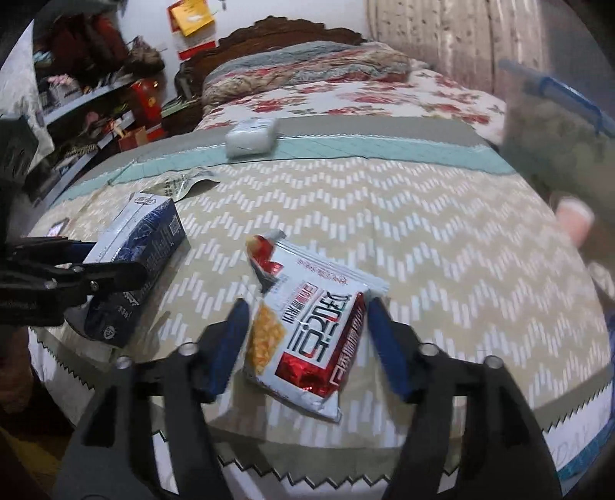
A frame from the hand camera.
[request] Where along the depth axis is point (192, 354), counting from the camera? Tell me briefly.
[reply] 2.7 inches or so.
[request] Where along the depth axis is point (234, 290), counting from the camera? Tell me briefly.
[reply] 5.9 inches or so.
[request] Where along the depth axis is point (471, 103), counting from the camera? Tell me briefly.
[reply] 28.4 inches or so.
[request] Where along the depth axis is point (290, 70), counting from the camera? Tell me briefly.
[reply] 44.9 inches or so.
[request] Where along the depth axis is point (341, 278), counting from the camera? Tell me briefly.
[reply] 5.1 inches or so.
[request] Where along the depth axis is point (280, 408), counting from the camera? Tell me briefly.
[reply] 3.9 inches or so.
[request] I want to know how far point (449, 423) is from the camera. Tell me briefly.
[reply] Close to 1.6 inches.
